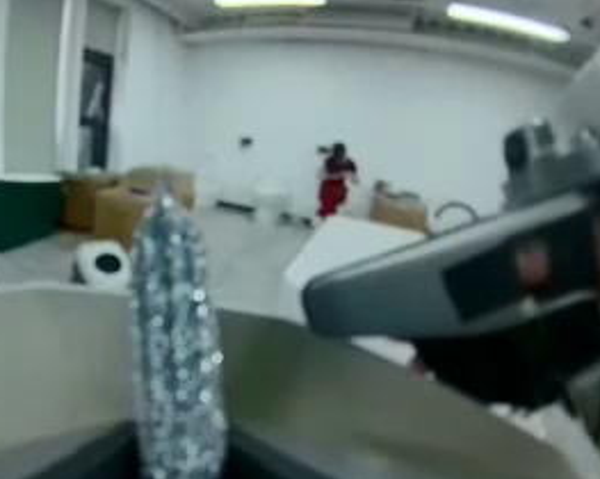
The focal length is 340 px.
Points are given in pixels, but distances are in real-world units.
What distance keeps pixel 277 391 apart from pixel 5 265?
124.5 cm

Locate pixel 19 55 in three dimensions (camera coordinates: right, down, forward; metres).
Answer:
(-2.375, -1.776, 2.194)

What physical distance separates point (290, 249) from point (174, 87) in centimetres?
302.1

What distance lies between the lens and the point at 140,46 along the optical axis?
3661 mm

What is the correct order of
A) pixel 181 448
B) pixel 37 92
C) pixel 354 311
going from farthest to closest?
pixel 37 92 → pixel 354 311 → pixel 181 448

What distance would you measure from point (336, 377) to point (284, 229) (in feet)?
13.607

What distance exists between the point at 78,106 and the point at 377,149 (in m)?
3.554

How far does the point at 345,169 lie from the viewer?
13.507 feet

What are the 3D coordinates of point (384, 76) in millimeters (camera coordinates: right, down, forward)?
(1110, -1966, 4219)

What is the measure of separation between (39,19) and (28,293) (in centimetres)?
381.1

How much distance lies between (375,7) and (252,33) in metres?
1.507

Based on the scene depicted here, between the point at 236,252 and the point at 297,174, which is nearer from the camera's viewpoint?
the point at 236,252

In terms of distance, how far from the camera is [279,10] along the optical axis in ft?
12.935

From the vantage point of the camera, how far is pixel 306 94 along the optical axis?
14.499 ft

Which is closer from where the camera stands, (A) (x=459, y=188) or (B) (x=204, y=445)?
(B) (x=204, y=445)

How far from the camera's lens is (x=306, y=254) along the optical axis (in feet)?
4.555

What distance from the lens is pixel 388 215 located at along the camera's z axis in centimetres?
401.1

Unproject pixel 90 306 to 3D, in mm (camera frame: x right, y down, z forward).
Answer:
(-94, 31, 134)

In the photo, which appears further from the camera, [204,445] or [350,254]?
[350,254]

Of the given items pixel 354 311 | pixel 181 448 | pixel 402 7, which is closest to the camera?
pixel 181 448

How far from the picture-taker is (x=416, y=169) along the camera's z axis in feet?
14.481

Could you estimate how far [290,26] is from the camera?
3922 millimetres

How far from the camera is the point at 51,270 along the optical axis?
181.0cm
